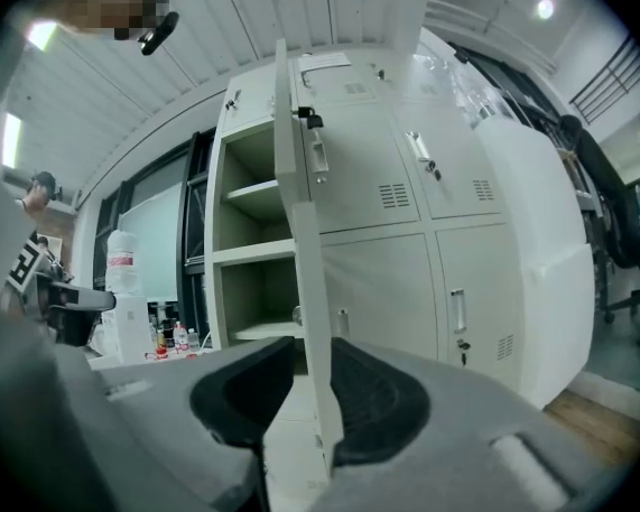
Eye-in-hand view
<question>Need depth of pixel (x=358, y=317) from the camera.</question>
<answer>Roughly 36.9 cm.</answer>
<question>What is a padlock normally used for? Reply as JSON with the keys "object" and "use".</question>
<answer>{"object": "padlock", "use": "locking something shut so that it can't be opened without a key or code"}</answer>
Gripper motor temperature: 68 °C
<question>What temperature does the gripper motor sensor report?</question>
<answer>The gripper motor temperature is 68 °C.</answer>
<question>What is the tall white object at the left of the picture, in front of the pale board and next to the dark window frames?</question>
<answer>It is a water dispenser with a large water bottle on top.</answer>
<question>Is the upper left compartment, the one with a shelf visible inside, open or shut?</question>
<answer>It is open.</answer>
